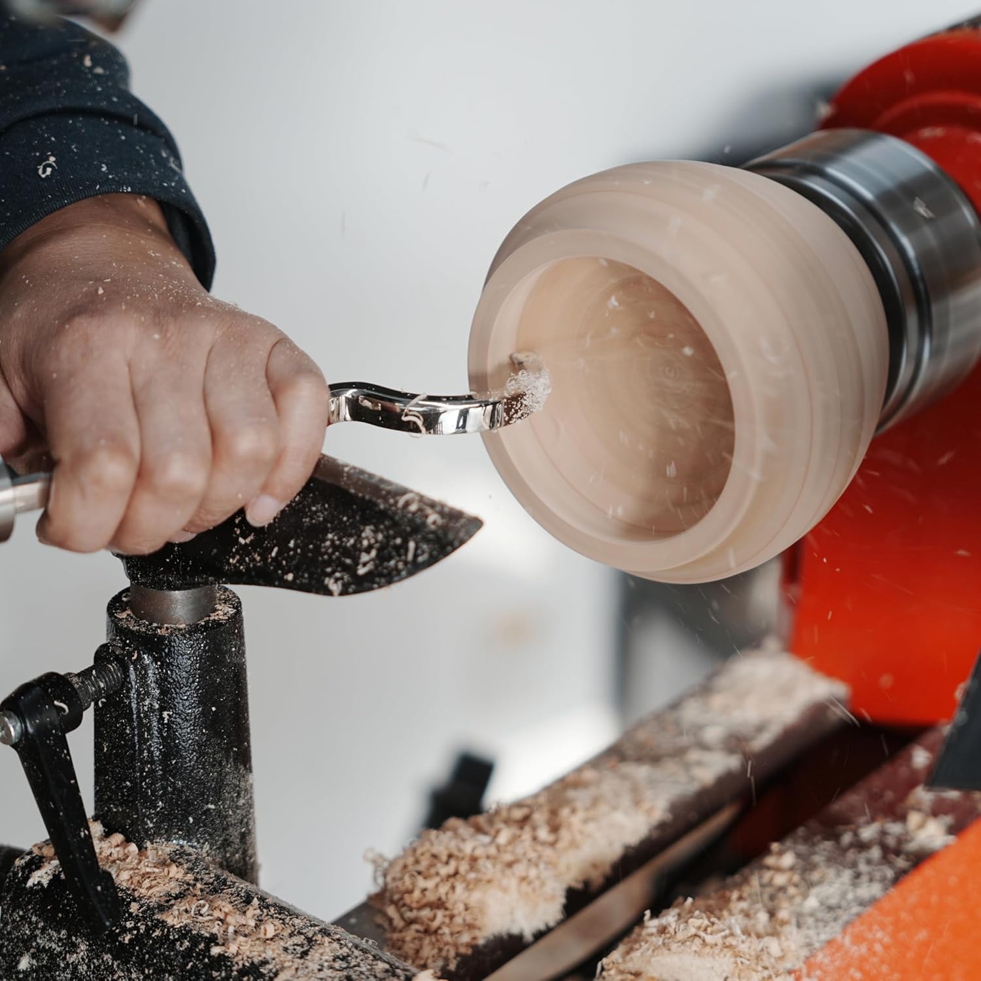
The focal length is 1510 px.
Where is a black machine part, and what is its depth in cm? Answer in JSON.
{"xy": [317, 541], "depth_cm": 53.9}
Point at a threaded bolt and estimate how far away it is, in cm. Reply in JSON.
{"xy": [98, 680], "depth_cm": 56.9}
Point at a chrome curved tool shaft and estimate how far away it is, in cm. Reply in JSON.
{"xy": [445, 406], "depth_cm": 58.5}
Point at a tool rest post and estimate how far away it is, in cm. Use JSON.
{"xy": [180, 737], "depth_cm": 58.8}
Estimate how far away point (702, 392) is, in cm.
63.2
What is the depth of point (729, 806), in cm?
80.1
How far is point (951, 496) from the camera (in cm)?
77.5
